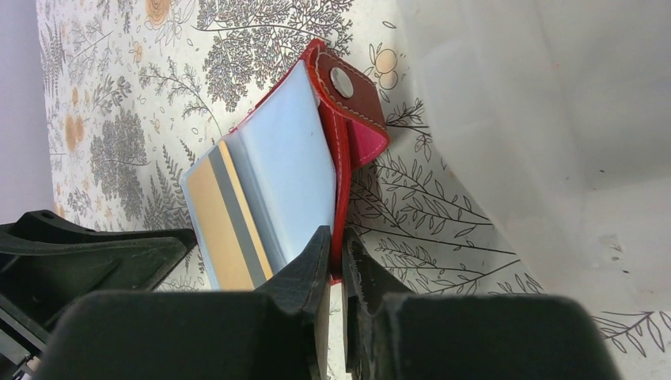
- Can you see whether the spot at pixel 32,275 or the spot at pixel 562,97 is farther from the camera?
= spot at pixel 32,275
- What's the z-distance of the spot at pixel 284,279 from the camera in inches? Digits only.
= 3.4
- Roughly how far is the spot at pixel 32,275 from the spot at pixel 284,279 in the actual scene in inches? Digits only.
= 7.6
